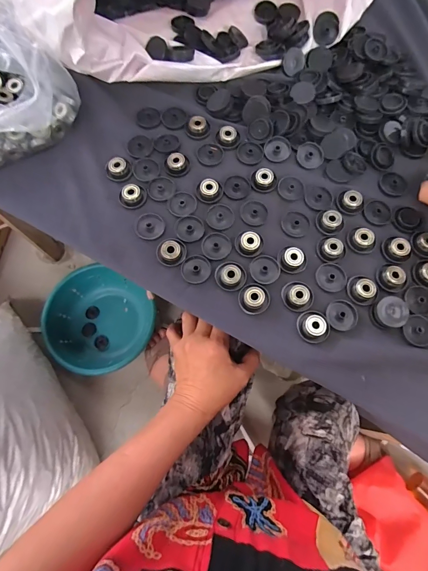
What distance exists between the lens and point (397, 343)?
0.352 metres

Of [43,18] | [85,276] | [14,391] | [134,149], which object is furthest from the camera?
[85,276]

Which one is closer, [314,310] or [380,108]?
[314,310]

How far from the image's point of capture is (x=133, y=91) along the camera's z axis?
1.424 ft

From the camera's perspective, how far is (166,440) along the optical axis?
34.1cm

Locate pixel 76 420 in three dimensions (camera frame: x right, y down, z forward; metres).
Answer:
(-0.279, 0.274, 0.664)

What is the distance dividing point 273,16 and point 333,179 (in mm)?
287

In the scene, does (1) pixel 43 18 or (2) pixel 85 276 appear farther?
(2) pixel 85 276

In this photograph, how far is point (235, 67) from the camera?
442 millimetres

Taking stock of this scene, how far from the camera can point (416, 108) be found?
43.0 cm

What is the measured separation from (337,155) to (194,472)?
43.1cm

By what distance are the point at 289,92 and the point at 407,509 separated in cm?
76.8

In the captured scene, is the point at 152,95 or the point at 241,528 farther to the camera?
the point at 152,95

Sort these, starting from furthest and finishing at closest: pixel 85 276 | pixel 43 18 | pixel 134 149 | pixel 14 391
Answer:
pixel 85 276 → pixel 14 391 → pixel 134 149 → pixel 43 18

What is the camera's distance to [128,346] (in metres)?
0.816

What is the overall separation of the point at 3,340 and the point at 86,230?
15.34 inches

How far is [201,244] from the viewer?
1.235ft

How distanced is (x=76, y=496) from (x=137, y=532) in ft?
0.208

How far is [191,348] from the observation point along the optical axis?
0.390 metres

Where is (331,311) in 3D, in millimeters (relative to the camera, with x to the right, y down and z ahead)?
(127, 29, 356)

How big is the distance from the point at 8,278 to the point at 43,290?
3.45 inches

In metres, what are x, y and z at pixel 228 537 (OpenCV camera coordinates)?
(0.014, 0.241, 0.313)

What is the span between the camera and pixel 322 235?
0.384 metres
